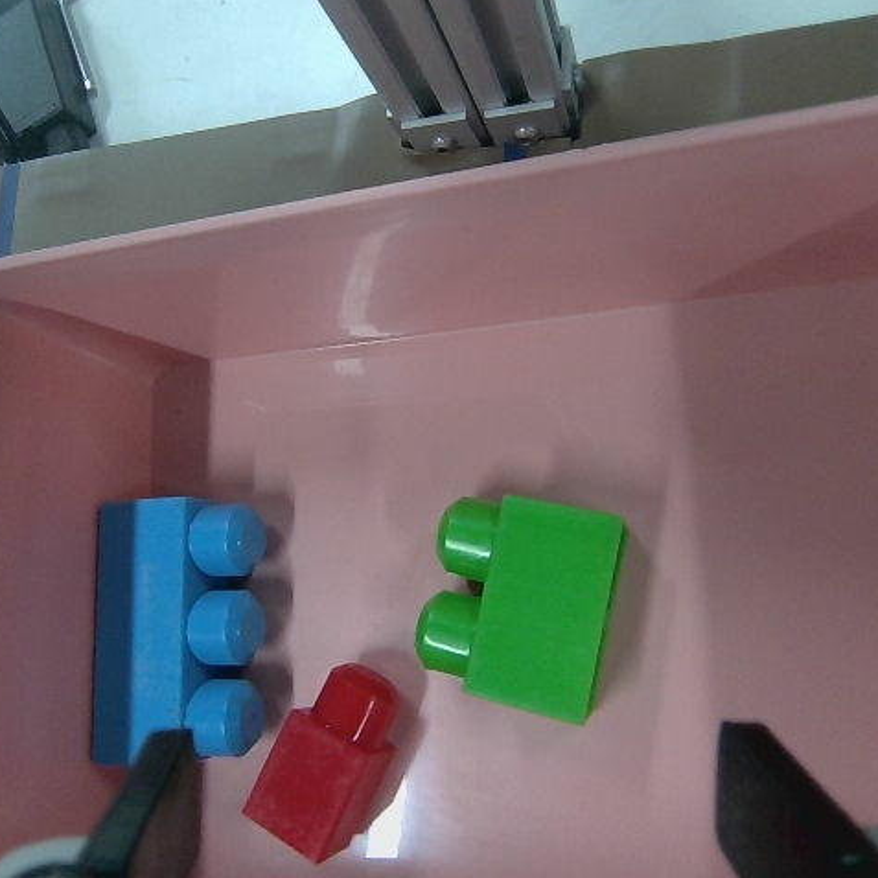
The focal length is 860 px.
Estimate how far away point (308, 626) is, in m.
0.322
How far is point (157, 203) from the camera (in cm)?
38.0
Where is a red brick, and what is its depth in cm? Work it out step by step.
Position in the image: (330, 764)
Opposite edges: (289, 845), (375, 673)
Apparent size = sqrt((375 - 289)^2 + (845 - 673)^2) = 192 px
Real size ≈ 6.2 cm
Distance = focal length * real size / apparent size = 860 * 6.2 / 192 = 27.8 cm
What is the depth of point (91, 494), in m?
0.324
